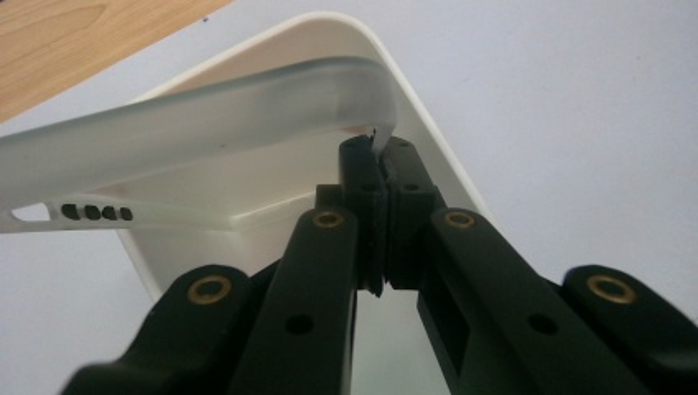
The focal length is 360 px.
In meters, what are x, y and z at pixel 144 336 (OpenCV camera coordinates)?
(-0.030, 0.021, 0.053)

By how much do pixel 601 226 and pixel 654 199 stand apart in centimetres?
3.6

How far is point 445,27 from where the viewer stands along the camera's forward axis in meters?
0.220

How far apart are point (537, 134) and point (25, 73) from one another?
313 mm

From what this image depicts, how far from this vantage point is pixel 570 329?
0.173 feet

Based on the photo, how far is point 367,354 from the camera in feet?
0.613

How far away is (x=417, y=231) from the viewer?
0.088 meters

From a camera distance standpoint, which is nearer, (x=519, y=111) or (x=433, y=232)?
(x=433, y=232)

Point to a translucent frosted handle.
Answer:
[204,116]

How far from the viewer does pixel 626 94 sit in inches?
8.41

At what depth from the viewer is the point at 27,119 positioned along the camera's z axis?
208 mm

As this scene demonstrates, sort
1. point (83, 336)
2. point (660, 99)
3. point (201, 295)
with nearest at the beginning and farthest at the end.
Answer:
point (201, 295) → point (83, 336) → point (660, 99)

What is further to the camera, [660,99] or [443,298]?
[660,99]

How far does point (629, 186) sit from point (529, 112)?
0.232 feet

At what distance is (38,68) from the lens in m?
0.220

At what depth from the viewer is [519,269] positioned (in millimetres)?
66

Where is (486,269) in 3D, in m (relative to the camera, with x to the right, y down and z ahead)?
(0.025, 0.013, 0.065)
